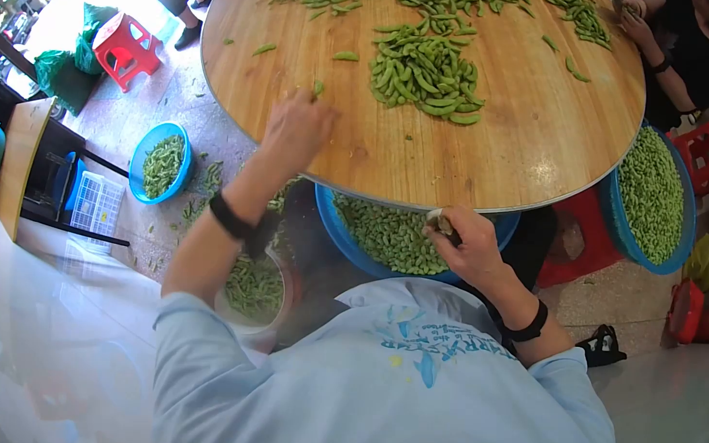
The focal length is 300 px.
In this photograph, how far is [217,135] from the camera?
4.366ft

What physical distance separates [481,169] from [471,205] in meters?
0.06

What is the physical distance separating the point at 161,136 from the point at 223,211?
143.6 centimetres

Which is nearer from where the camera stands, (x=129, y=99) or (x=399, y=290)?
(x=399, y=290)

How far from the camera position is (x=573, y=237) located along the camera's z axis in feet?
3.43

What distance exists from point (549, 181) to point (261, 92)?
0.50 m

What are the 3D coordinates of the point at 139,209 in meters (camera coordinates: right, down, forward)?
(-1.187, -0.029, 1.332)

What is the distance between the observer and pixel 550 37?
42.5cm

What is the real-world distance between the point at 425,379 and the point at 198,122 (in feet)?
5.17

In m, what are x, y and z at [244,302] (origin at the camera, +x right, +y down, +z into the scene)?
(-0.384, 0.293, 0.971)

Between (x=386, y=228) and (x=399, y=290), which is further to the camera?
(x=386, y=228)

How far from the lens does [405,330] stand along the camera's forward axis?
349 mm

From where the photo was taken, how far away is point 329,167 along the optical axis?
0.43 meters

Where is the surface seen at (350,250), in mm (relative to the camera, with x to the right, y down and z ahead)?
(-7, 56, 561)

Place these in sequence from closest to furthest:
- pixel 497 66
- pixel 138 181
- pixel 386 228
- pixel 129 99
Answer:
pixel 497 66 < pixel 386 228 < pixel 138 181 < pixel 129 99

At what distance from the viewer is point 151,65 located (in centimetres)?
145.5

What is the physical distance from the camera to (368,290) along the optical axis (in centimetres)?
45.6

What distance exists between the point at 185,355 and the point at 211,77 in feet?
1.65

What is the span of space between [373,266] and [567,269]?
82.0 cm

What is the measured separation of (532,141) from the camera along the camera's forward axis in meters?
0.40

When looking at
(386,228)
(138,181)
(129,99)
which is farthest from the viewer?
(129,99)

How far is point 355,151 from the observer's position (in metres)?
0.43
